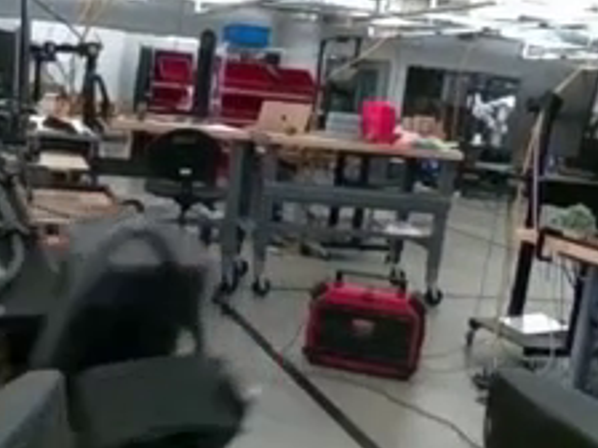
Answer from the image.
Prompt: What's the spatial distance between the surface at [303, 44] and the surface at [361, 118]? A rough figure will do.
Response: 3 feet or so.

Prompt: Does the camera see the surface at [351, 329] from a shorter distance than the surface at [281, 49]?
Response: yep

Prompt: Distance of the surface at [361, 118] from the lens? A rough figure will do.
Response: The depth is 18 feet.

Prompt: How much is the distance from the surface at [281, 49] to the surface at [537, 73]? A rough figure will do.
Response: About 5 feet, straight-line.

